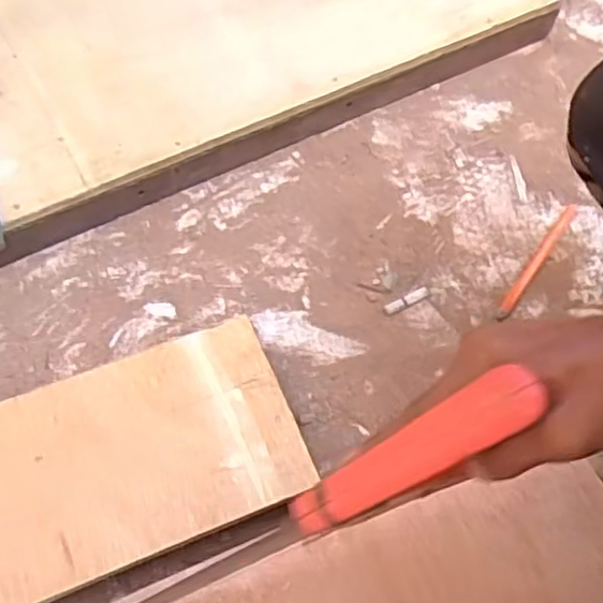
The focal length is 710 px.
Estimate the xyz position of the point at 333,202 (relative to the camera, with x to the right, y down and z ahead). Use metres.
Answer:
(0.033, -0.103, 0.738)

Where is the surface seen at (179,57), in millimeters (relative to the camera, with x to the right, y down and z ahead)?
(-129, -259, 751)

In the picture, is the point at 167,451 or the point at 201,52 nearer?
the point at 167,451

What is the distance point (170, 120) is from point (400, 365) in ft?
1.084

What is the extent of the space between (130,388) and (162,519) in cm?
10.9

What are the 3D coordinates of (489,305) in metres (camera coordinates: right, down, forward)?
(0.182, 0.004, 0.693)

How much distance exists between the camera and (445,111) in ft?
2.674

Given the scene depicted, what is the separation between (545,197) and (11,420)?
22.38 inches

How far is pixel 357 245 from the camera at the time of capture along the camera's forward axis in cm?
71.1

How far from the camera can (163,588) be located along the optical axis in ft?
1.478

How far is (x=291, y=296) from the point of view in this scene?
680mm

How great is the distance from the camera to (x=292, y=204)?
2.400 feet

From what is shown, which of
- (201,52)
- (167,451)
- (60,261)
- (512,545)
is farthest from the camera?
(201,52)

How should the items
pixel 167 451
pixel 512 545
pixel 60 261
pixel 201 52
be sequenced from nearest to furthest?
1. pixel 512 545
2. pixel 167 451
3. pixel 60 261
4. pixel 201 52

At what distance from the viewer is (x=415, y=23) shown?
0.810 metres

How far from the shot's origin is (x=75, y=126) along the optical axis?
2.259ft

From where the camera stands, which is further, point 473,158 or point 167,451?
point 473,158

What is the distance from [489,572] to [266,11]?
62.9 cm

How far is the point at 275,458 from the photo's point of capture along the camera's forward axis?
21.42 inches

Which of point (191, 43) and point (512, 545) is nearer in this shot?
point (512, 545)

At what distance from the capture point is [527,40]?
85.9 cm

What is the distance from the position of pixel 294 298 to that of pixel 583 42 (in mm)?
513

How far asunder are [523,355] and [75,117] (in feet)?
1.744
